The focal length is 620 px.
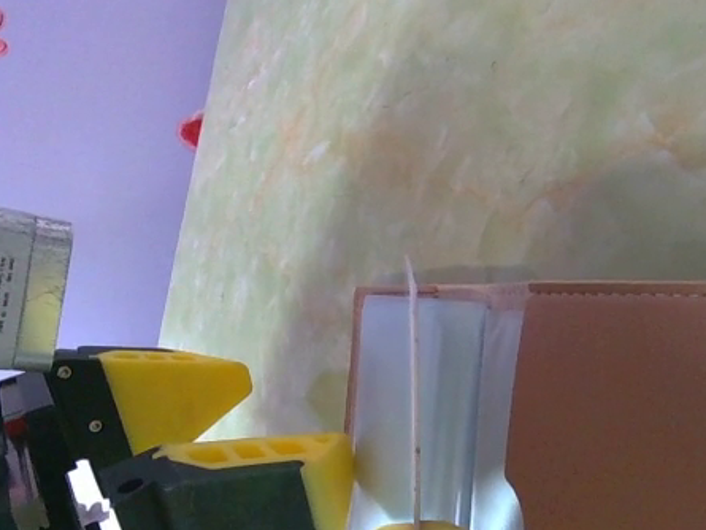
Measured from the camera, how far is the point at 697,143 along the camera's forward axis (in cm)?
11.8

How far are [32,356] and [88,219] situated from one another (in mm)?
476

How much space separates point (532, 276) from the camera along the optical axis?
153 millimetres

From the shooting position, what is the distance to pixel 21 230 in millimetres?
166

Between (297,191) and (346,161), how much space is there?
54mm

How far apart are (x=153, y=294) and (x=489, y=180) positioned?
1.730 feet

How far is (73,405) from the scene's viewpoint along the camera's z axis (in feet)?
0.815

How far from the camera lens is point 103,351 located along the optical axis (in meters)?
0.266

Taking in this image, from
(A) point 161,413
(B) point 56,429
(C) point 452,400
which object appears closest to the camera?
(C) point 452,400

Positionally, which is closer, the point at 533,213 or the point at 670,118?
the point at 670,118

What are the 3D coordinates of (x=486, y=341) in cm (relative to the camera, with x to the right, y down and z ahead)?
(3.3, 1.9, 14.9)

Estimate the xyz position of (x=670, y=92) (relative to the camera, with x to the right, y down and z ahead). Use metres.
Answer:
(0.067, -0.036, 0.127)

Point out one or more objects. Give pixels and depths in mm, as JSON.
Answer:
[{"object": "single credit card", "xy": [413, 391], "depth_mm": 167}]

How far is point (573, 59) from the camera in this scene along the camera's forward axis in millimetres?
155

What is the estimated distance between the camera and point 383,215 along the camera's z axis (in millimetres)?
232

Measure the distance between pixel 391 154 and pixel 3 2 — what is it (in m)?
0.494

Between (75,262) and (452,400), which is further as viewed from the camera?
(75,262)

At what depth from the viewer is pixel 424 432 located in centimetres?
16.1
